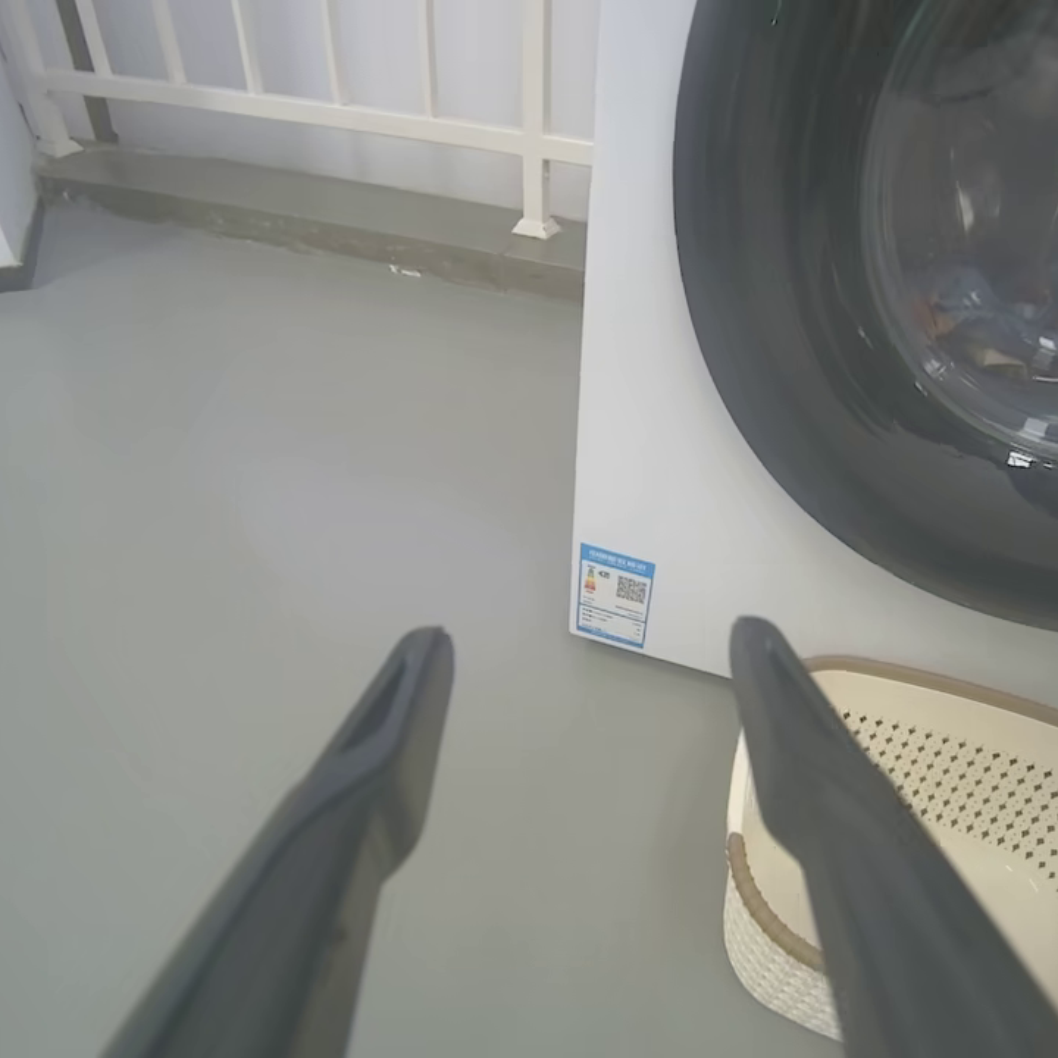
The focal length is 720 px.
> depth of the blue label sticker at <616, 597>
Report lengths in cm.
Its depth is about 62.4 centimeters.
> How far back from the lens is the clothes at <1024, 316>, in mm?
Its depth is about 441 millimeters.
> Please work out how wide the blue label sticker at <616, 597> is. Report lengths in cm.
6.7 centimeters or so.
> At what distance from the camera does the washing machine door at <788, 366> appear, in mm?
That's 419 millimeters.
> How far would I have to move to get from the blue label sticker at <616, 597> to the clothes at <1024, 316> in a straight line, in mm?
The distance is about 363 millimeters.
